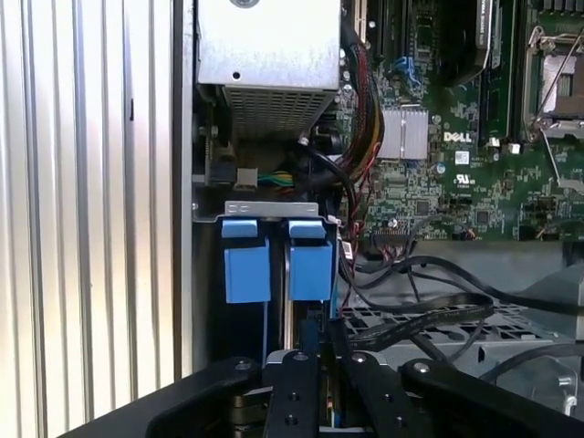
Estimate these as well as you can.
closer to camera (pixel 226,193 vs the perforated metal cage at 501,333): pixel 226,193
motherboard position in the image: 456,164
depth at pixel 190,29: 15 centimetres
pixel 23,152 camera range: 30 centimetres
